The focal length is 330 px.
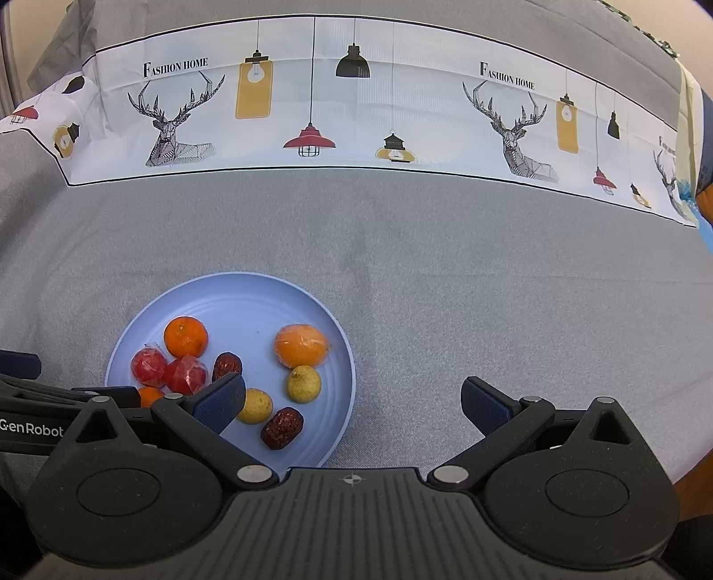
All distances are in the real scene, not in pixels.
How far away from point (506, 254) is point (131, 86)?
68.0 centimetres

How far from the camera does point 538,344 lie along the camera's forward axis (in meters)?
0.292

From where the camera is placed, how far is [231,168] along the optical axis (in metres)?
0.440

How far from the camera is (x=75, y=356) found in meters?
0.233

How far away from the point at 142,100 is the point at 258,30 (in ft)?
0.804

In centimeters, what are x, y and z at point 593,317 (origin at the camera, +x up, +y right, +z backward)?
(-2.1, 28.3, -32.0)

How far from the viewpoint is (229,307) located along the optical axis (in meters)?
0.283

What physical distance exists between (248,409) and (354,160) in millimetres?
391

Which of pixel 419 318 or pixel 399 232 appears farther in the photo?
pixel 399 232

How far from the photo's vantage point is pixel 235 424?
8.63 inches

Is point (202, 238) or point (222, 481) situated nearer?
point (222, 481)

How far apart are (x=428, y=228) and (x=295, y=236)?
15.6 cm

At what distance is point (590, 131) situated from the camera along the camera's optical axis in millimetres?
526

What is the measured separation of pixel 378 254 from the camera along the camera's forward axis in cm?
34.9

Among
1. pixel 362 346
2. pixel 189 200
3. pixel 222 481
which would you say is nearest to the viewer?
pixel 222 481

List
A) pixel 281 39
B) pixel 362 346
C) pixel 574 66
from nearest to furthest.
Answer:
pixel 362 346 < pixel 281 39 < pixel 574 66

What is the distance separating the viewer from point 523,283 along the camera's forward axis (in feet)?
1.129

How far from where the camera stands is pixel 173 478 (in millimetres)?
50

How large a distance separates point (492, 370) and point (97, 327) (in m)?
0.376

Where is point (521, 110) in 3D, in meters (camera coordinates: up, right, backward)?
(0.364, 0.322, -0.510)

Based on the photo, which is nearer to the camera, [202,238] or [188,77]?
[202,238]

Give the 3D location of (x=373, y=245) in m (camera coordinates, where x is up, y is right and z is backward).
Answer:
(0.058, 0.021, -0.359)

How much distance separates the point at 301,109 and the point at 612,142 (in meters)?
0.692
